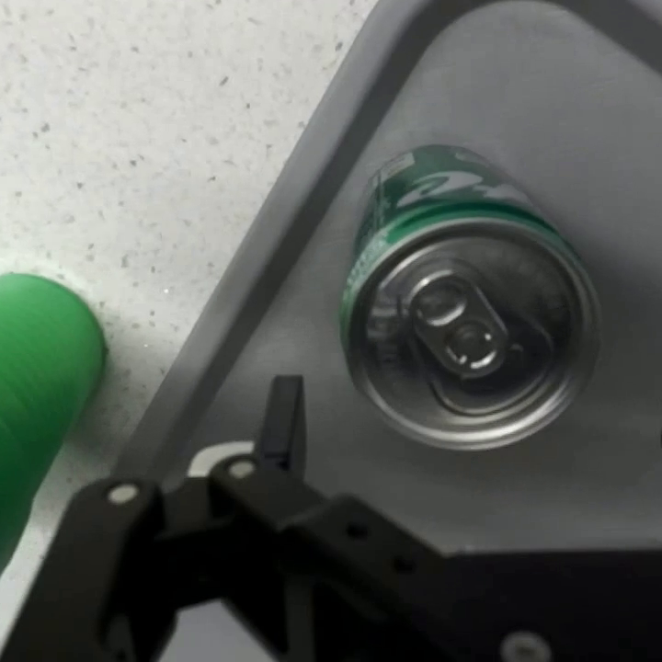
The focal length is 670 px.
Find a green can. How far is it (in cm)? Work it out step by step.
Location: (469, 302)
Edge pixels: (361, 390), (547, 221)
Size in the image = sqrt((547 - 361)**2 + (390 - 221)**2) = 251 px
Physical size ~ 5.3 cm
Depth = focal length * physical size / size in the image = 670 * 5.3 / 251 = 14.1 cm
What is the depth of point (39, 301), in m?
0.234
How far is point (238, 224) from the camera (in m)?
0.244
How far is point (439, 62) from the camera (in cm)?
21.9
